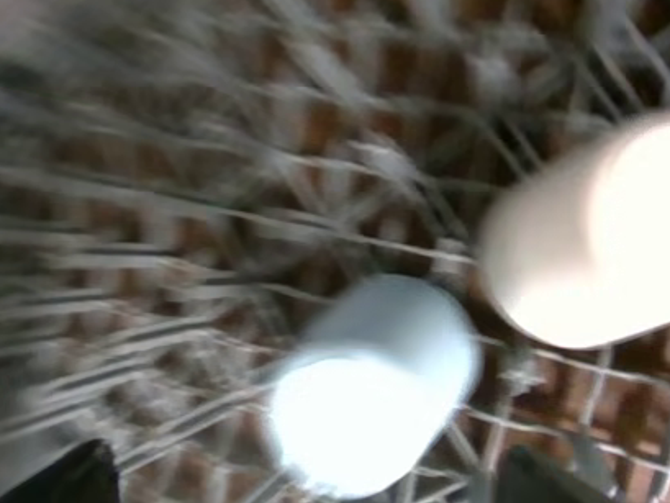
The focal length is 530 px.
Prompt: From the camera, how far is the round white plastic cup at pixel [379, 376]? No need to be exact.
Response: The camera is 0.18 metres from the round white plastic cup at pixel [379, 376].

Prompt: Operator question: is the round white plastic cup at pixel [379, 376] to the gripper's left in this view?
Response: No.

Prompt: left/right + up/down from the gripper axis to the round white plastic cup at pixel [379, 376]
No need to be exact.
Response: The sideways and vertical offset from the gripper's axis to the round white plastic cup at pixel [379, 376] is 0.02 metres to the right and 0.03 metres down.

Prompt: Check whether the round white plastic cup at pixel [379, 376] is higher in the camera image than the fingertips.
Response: Yes.

